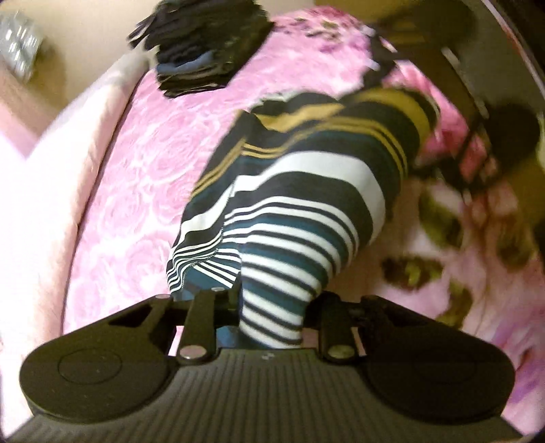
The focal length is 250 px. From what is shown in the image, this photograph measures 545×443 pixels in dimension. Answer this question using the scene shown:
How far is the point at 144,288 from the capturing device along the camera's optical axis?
34.8 cm

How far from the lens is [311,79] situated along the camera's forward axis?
17.32 inches

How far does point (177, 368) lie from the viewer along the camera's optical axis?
0.055 metres

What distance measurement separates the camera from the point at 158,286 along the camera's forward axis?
1.111ft

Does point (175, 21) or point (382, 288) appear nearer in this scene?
point (382, 288)

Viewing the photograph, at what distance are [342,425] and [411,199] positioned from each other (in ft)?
0.938

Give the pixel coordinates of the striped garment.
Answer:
[300, 204]

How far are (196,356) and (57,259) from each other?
51.7cm

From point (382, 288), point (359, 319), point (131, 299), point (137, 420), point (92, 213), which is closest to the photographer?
point (137, 420)

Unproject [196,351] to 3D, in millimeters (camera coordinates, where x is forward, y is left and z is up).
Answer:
(63, 20, -36)

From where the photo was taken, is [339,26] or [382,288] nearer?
[382,288]

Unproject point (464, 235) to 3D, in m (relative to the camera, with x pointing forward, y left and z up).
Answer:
(0.224, -0.221, -0.015)

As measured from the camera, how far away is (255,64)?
0.528 metres

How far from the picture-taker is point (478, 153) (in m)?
0.253

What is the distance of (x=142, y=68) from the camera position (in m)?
0.755

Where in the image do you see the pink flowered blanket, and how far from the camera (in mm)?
[143, 191], 456 mm

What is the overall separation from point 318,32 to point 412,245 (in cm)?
59.8

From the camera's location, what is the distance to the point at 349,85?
0.398m

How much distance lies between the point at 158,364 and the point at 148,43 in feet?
2.174
